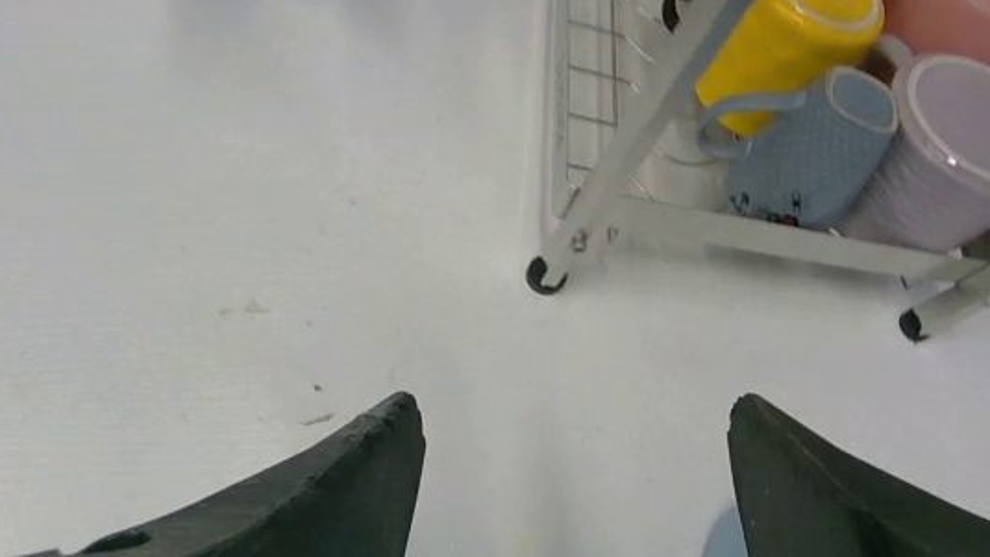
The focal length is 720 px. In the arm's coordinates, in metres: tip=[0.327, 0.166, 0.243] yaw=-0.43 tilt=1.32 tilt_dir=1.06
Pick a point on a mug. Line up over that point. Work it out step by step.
Mug: pixel (970, 154)
Where the gripper would land: (441, 549)
Error right in the picture ≈ 0.239 m
Error up in the picture ≈ 0.189 m
Picture right, in the arm's axes = (cos(yaw), sin(yaw)) = (cos(-0.43), sin(-0.43)) = (0.909, -0.417)
Picture up, in the arm's axes = (-sin(yaw), cos(yaw)) = (0.417, 0.909)
Move = error right * picture right + error up * picture up = 0.239 * (0.909, -0.417) + 0.189 * (0.417, 0.909) = (0.296, 0.072) m
Target = tip + move = (0.327, 0.166) + (0.296, 0.072) = (0.623, 0.238) m
Distance to move = sqrt(0.296^2 + 0.072^2) = 0.305 m
Lined up before the move (within 0.02 m)? 0.305 >= 0.02, so no
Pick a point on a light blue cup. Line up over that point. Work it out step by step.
Light blue cup: pixel (805, 167)
Where the gripper would land: (441, 549)
Error right in the picture ≈ 0.158 m
Error up in the picture ≈ 0.183 m
Picture right, in the arm's axes = (cos(yaw), sin(yaw)) = (cos(-0.43), sin(-0.43)) = (0.909, -0.417)
Picture up, in the arm's axes = (-sin(yaw), cos(yaw)) = (0.417, 0.909)
Move = error right * picture right + error up * picture up = 0.158 * (0.909, -0.417) + 0.183 * (0.417, 0.909) = (0.220, 0.100) m
Target = tip + move = (0.327, 0.166) + (0.220, 0.100) = (0.547, 0.266) m
Distance to move = sqrt(0.220^2 + 0.100^2) = 0.242 m
Lined up before the move (within 0.02 m)? 0.242 >= 0.02, so no
